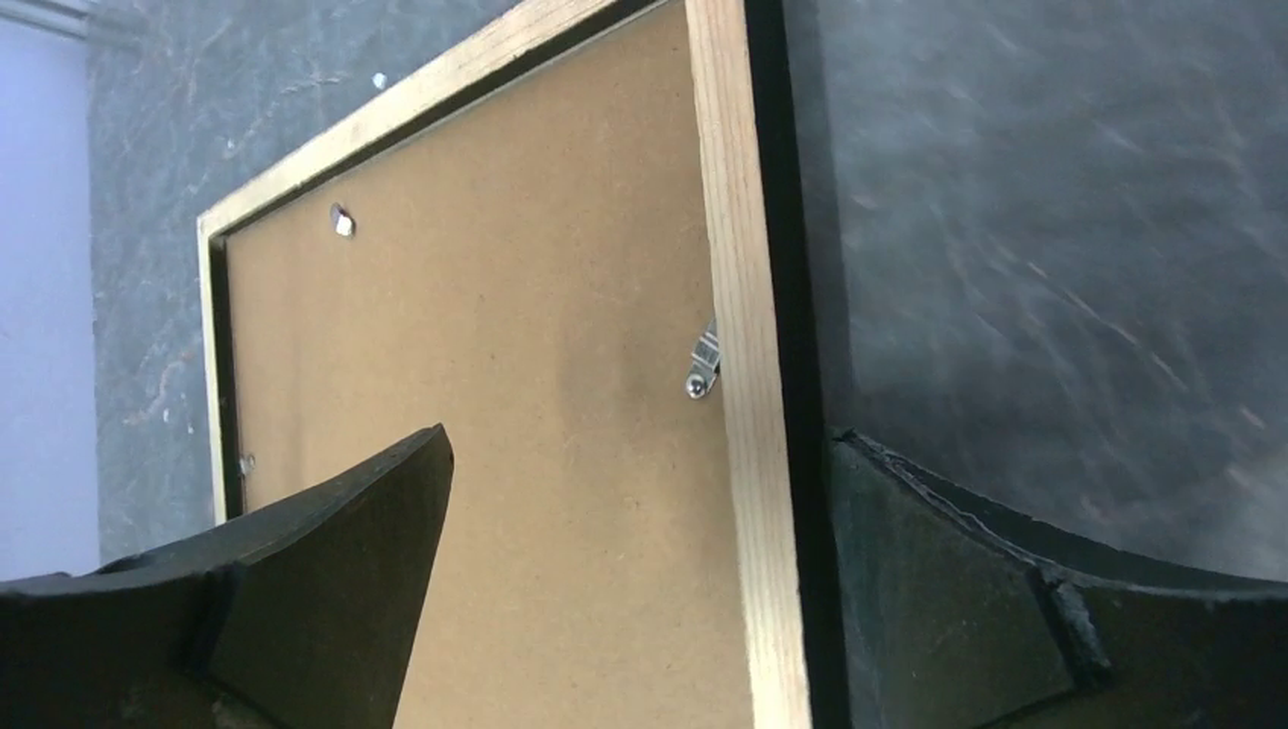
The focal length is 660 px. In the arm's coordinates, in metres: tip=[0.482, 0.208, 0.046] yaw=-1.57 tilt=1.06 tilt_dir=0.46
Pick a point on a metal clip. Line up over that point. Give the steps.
Metal clip: pixel (703, 371)
Going straight down, the gripper lands at: (701, 432)
Offset right in the picture ≈ 0.001 m
Offset up in the picture ≈ 0.016 m
Picture right, in the arm's axes = (cos(yaw), sin(yaw)) = (cos(-1.57), sin(-1.57)) = (0.001, -1.000)
Picture up, in the arm's axes = (-sin(yaw), cos(yaw)) = (1.000, 0.001)
Move = offset right × picture right + offset up × picture up = 0.001 × (0.001, -1.000) + 0.016 × (1.000, 0.001) = (0.016, -0.001) m
New position = tip + move = (0.482, 0.208) + (0.016, -0.001) = (0.498, 0.207) m
Distance to move = √(0.016² + (-0.001)²) = 0.016 m
Lined up before the move (within 0.02 m)? 0.016 < 0.02, so yes
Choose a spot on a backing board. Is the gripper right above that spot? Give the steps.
Backing board: pixel (503, 315)
Going straight down, the gripper lands at: (701, 432)
Offset right in the picture ≈ -0.078 m
Offset up in the picture ≈ 0.034 m
Picture right, in the arm's axes = (cos(yaw), sin(yaw)) = (cos(-1.57), sin(-1.57)) = (0.001, -1.000)
Picture up, in the arm's axes = (-sin(yaw), cos(yaw)) = (1.000, 0.001)
Move = offset right × picture right + offset up × picture up = -0.078 × (0.001, -1.000) + 0.034 × (1.000, 0.001) = (0.034, 0.078) m
New position = tip + move = (0.482, 0.208) + (0.034, 0.078) = (0.516, 0.286) m
Distance to move = √(0.034² + 0.078²) = 0.085 m
Lined up (within 0.02 m)? 0.085 ≥ 0.02, so no
